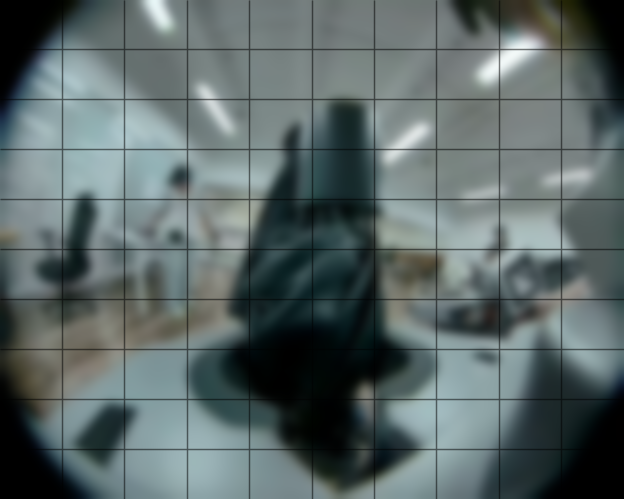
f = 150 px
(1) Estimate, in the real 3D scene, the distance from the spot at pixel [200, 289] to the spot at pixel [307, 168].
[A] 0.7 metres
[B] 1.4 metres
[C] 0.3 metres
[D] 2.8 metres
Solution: [D] 2.8 metres
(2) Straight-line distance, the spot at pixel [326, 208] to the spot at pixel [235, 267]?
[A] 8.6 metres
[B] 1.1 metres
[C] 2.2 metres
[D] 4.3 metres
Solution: [D] 4.3 metres
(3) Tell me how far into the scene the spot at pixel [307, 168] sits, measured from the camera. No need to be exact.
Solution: 0.1 metres
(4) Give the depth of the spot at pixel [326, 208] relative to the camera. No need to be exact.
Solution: 0.1 metres
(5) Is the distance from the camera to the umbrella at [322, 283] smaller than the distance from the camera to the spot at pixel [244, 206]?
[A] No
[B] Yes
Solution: [B] Yes
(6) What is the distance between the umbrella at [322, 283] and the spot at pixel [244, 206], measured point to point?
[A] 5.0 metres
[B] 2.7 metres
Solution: [A] 5.0 metres
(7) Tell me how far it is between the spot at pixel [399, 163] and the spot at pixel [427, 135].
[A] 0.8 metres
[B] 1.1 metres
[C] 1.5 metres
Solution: [B] 1.1 metres
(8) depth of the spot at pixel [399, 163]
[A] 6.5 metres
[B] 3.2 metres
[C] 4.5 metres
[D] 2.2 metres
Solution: [B] 3.2 metres
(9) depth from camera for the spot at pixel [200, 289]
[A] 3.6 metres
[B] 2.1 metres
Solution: [B] 2.1 metres
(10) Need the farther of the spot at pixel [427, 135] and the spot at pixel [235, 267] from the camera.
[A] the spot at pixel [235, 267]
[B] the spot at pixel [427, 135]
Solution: [A] the spot at pixel [235, 267]
